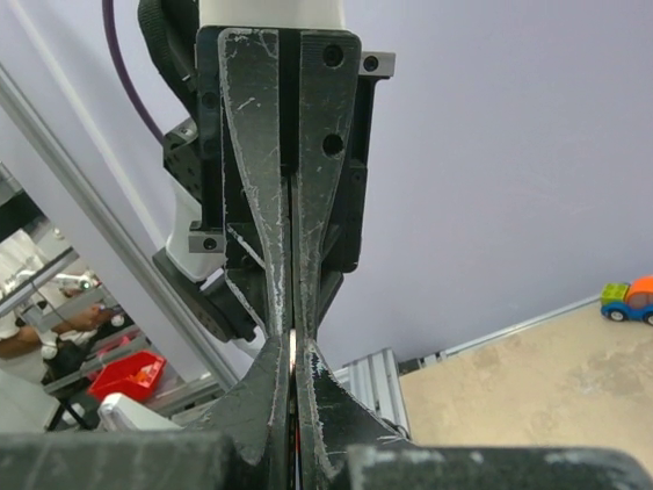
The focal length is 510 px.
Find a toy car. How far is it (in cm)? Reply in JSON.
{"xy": [645, 301], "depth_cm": 71.7}
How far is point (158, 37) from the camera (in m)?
0.267
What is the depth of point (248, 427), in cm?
8.2
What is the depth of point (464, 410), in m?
0.768
